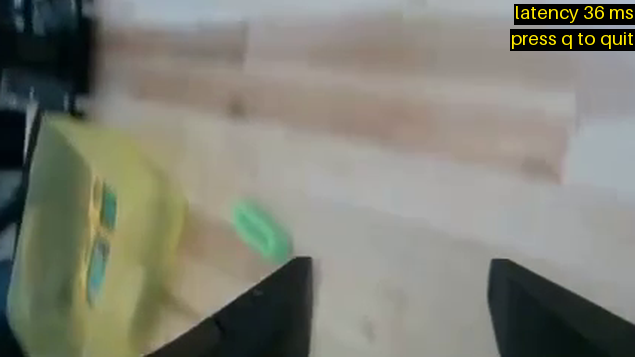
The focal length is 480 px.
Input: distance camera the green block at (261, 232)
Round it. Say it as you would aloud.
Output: Thirty-seven centimetres.
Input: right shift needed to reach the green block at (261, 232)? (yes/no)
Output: No.
